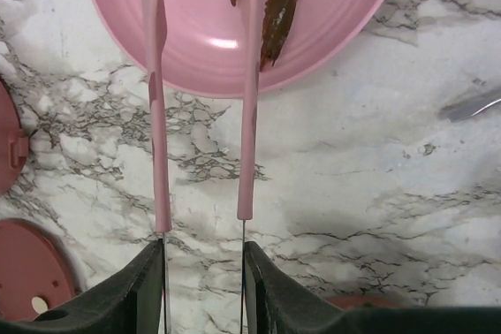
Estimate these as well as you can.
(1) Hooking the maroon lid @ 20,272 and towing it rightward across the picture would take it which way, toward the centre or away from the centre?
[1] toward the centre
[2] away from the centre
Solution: [1]
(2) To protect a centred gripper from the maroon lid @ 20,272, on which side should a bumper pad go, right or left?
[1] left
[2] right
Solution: [1]
